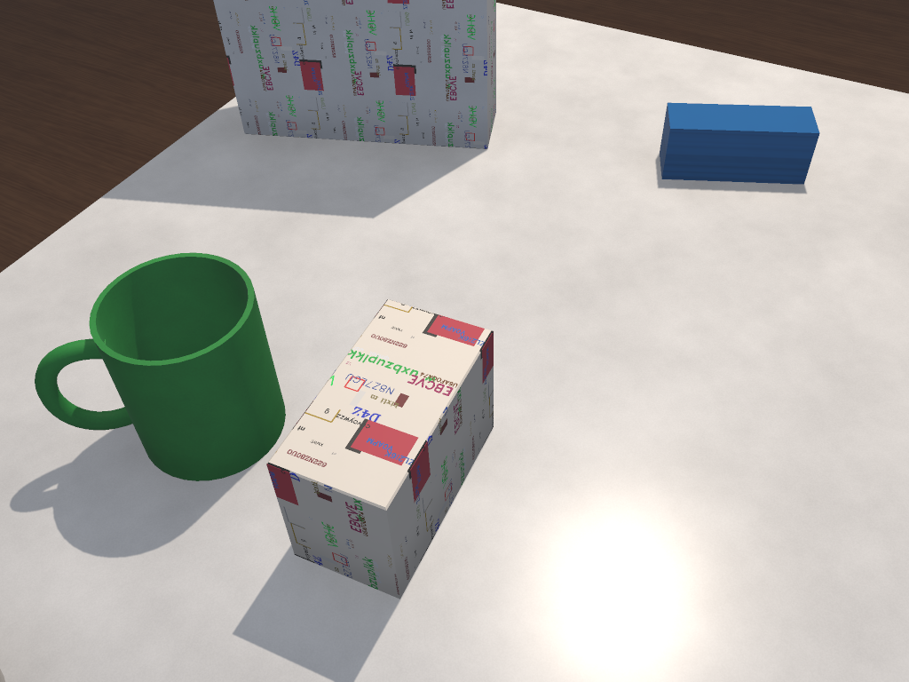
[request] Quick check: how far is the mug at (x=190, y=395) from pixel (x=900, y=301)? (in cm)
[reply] 41.6 centimetres
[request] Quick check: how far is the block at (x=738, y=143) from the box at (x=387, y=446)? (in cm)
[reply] 36.2 centimetres
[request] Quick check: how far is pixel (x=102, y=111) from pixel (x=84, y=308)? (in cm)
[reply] 164.9 centimetres
